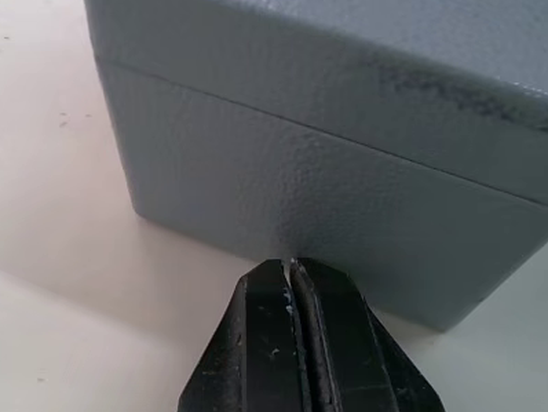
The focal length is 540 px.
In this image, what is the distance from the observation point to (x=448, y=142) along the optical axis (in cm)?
6.9

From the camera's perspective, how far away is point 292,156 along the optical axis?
80 mm

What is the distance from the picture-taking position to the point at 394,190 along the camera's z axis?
7.8cm

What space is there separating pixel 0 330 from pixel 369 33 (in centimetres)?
8.4

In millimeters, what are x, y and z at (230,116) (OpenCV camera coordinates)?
(-6, -13, 78)

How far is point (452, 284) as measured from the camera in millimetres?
90

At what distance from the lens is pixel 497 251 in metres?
0.081

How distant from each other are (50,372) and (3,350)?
1.0 centimetres

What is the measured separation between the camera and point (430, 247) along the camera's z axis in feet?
0.277

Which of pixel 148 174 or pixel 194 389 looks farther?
pixel 148 174

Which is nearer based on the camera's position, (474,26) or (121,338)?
(474,26)

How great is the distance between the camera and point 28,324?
0.330ft

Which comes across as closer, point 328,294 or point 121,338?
point 328,294

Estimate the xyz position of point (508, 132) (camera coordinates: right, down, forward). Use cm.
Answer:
(2.7, -0.9, 6.6)

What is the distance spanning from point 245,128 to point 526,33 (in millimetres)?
37

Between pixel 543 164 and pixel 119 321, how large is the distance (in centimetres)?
7.6

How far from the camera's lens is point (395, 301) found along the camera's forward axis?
0.098m

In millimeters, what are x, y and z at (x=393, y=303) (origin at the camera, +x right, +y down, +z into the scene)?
(21, 18, 100)

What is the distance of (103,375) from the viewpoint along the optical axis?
0.096m

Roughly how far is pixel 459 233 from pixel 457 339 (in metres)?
0.034
